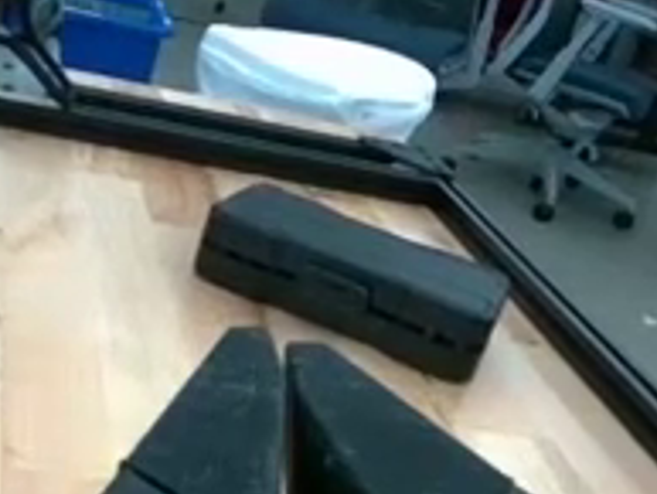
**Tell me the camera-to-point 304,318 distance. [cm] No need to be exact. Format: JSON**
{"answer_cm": 59}

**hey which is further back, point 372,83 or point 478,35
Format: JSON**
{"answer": "point 478,35"}

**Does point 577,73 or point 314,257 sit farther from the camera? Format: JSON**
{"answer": "point 577,73"}

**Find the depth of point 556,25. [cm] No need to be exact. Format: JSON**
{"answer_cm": 364}

